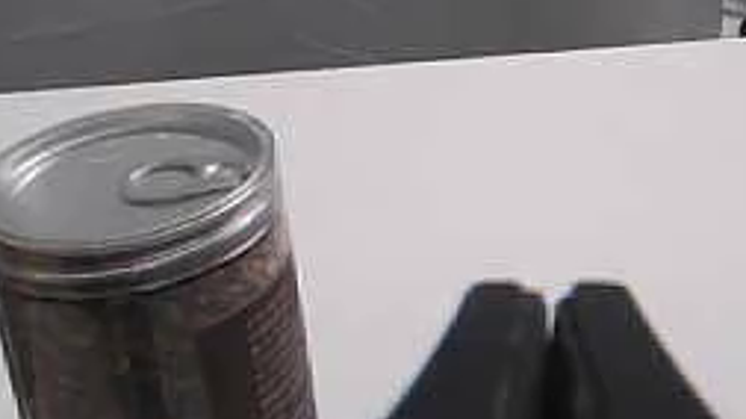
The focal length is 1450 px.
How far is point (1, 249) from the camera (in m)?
0.34
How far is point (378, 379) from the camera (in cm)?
48.7
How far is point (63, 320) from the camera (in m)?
0.34
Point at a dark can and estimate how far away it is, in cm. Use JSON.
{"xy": [151, 340], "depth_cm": 34.8}
